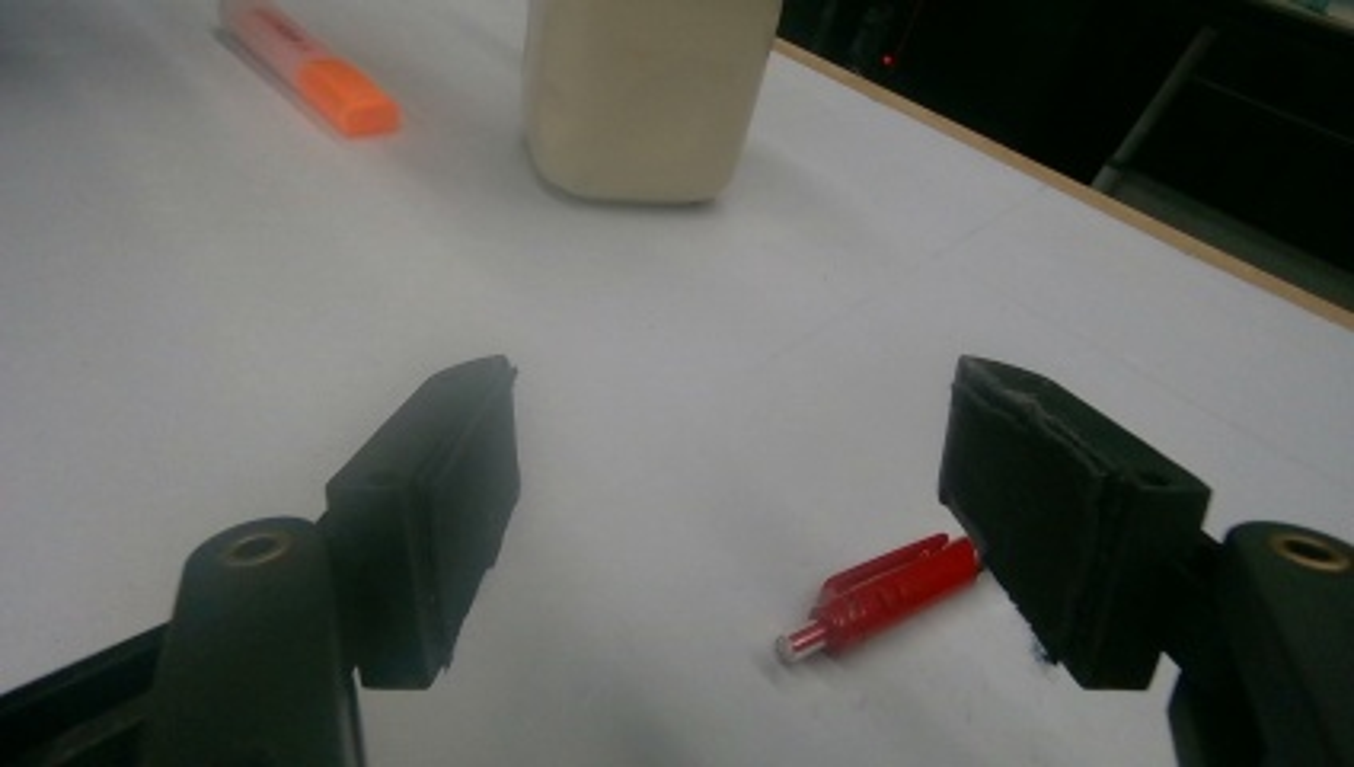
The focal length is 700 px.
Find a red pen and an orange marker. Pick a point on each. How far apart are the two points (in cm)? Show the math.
Red pen: pixel (876, 592), depth ≈ 15.2 cm
Orange marker: pixel (330, 84), depth ≈ 27.3 cm
Gap across the image ≈ 24.4 cm
Depth gap = 27.3 − 15.2 = 12.1 cm
Distance = √(gap across the image² + depth gap²) = √(24.4² + 12.1²) = 27.2 cm
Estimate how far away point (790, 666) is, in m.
0.146
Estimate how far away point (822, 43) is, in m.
1.689
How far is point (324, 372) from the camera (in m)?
0.179
